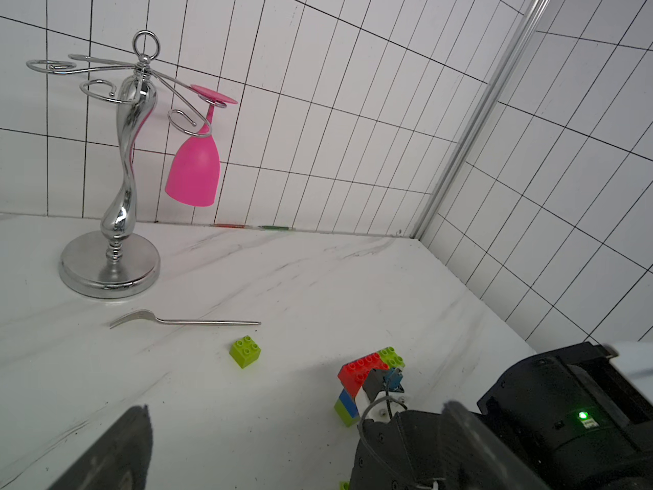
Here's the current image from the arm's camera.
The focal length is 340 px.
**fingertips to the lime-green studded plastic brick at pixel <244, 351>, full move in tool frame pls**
0.060 meters left, 0.286 meters down, 0.296 meters forward

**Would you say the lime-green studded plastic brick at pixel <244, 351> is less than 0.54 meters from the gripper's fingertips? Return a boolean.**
True

